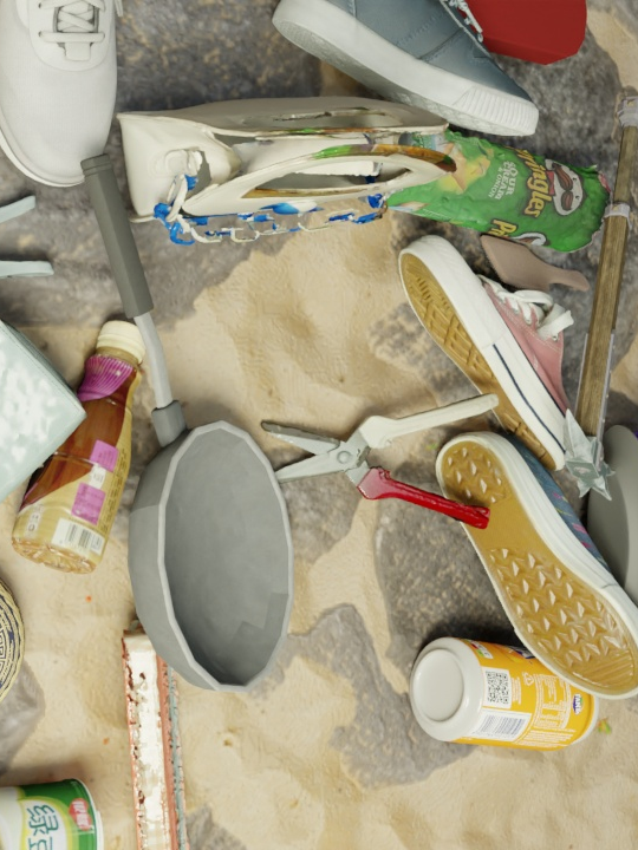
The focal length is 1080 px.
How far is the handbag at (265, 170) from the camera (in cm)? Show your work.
Opposite edges: (129, 193), (448, 154)
Actual span across the line of sight ≈ 20.7 cm
Span in the image = √((448 − 129)² + (193 − 154)²) = 321 px
Depth = focal length × actual span ÷ span in the image = 1080 × 20.7 ÷ 321 = 69.6 cm
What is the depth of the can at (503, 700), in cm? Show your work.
Opposite edges: (409, 686), (597, 705)
Actual span across the line of sight ≈ 15.0 cm
Span in the image = √((597 − 409)² + (705 − 686)²) = 189 px
Depth = focal length × actual span ÷ span in the image = 1080 × 15.0 ÷ 189 = 85.7 cm
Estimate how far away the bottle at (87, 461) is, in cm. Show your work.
Opposite edges: (130, 322), (48, 567)
Actual span across the line of sight ≈ 16.7 cm
Span in the image = √((130 − 48)² + (567 − 322)²) = 258 px
Depth = focal length × actual span ÷ span in the image = 1080 × 16.7 ÷ 258 = 69.9 cm
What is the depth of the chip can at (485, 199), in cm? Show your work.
Opposite edges: (402, 142), (610, 196)
Actual span across the line of sight ≈ 17.1 cm
Span in the image = √((610 − 402)² + (196 − 142)²) = 215 px
Depth = focal length × actual span ÷ span in the image = 1080 × 17.1 ÷ 215 = 85.9 cm
